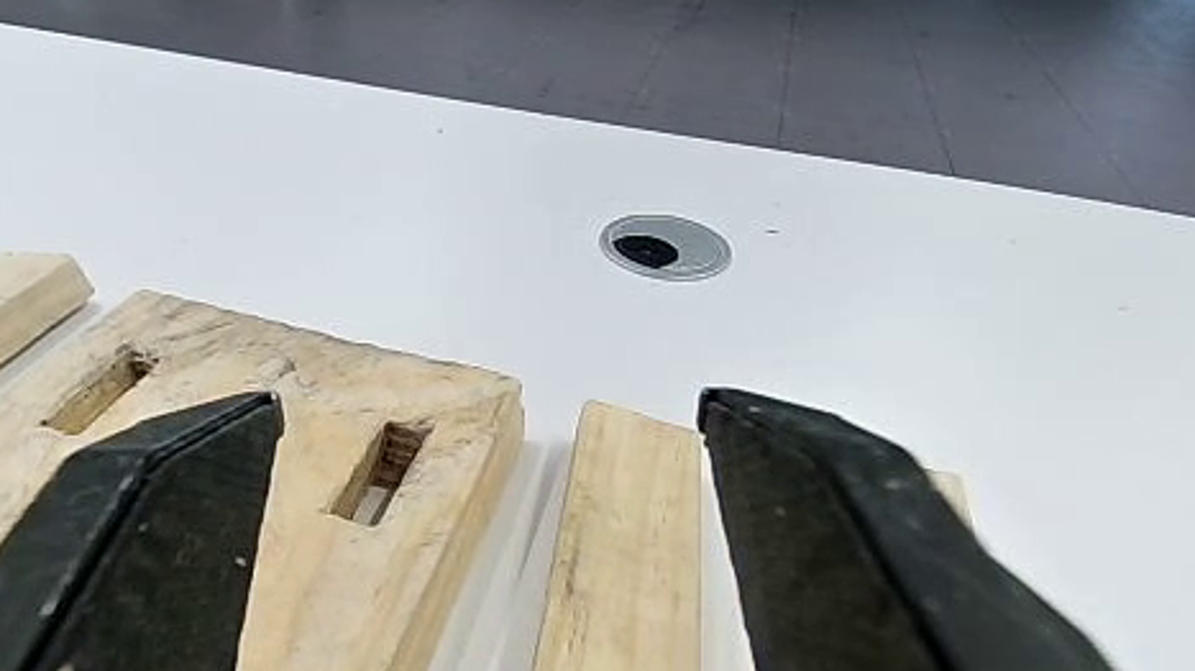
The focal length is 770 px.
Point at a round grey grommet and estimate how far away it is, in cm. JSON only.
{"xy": [661, 247], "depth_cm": 35.5}
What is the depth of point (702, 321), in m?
0.313
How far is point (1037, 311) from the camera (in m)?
0.326
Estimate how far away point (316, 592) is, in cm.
17.3
